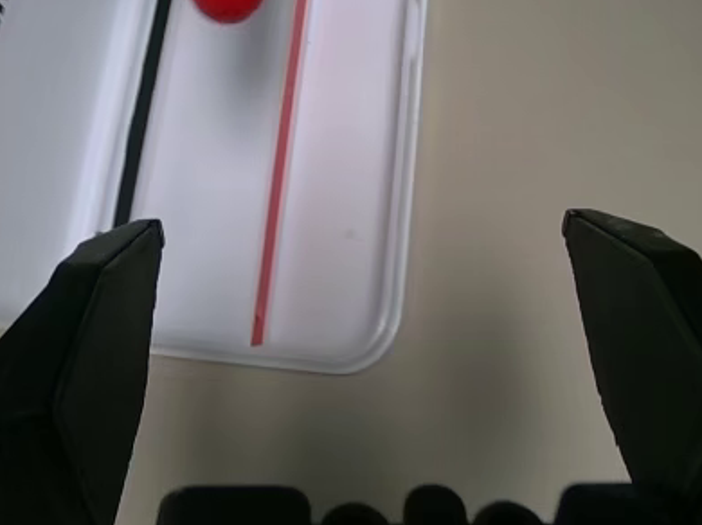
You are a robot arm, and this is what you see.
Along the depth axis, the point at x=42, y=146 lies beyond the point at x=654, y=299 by 3.9 inches.
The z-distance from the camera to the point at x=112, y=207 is 8.2 inches.
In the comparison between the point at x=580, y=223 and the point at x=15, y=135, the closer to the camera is the point at x=580, y=223.
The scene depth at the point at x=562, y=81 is 8.3 inches.
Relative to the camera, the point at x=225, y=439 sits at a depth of 7.7 inches.
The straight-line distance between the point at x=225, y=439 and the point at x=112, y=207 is 3.0 inches.
